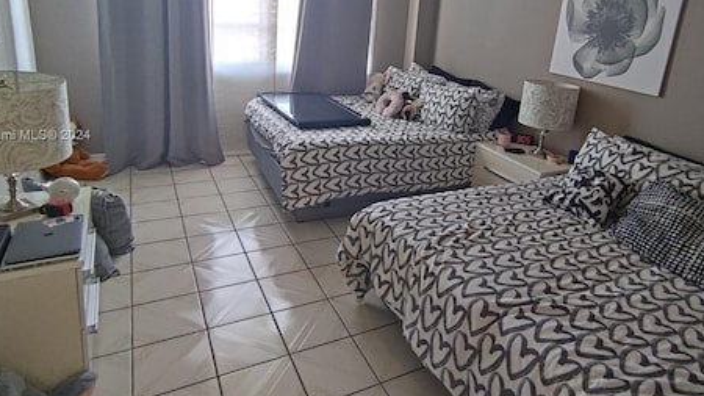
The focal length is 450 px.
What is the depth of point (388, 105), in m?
3.801
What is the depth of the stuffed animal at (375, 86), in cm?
427.7
